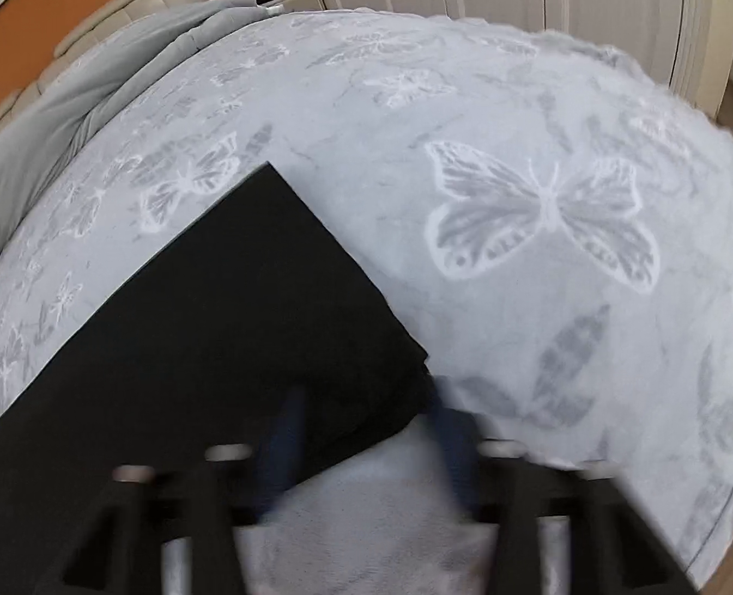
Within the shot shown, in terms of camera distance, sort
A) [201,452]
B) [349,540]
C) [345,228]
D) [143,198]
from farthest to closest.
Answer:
[143,198] > [345,228] > [201,452] > [349,540]

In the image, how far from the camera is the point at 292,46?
1.182 ft

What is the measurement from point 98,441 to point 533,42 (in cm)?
49.0

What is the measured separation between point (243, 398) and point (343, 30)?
46.5 centimetres

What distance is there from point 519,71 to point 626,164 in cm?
13.1

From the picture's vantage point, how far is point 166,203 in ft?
0.708

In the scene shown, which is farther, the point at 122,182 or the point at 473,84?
the point at 122,182

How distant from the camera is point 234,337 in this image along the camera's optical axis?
13.6 cm

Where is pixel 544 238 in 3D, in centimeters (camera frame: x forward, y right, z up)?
(13.4, 8.0, 2.7)

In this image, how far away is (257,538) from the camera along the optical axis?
10.0cm

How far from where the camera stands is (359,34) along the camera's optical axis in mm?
325

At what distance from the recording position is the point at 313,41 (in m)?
0.349

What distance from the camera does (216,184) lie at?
205 mm

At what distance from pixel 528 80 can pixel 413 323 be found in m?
0.225

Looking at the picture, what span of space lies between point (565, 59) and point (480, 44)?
88 mm

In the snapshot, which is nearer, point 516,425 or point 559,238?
point 516,425

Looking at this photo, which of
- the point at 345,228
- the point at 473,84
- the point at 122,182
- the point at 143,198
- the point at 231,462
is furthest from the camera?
the point at 122,182

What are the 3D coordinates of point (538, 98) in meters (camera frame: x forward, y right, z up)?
(0.187, 0.124, 0.144)

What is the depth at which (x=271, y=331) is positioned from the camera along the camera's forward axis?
134 mm

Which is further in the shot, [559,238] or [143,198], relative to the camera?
[143,198]

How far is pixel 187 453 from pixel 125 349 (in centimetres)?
7.7

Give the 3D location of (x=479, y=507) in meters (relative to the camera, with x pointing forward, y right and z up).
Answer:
(0.060, 0.025, -0.046)

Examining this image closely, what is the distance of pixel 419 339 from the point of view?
126 mm
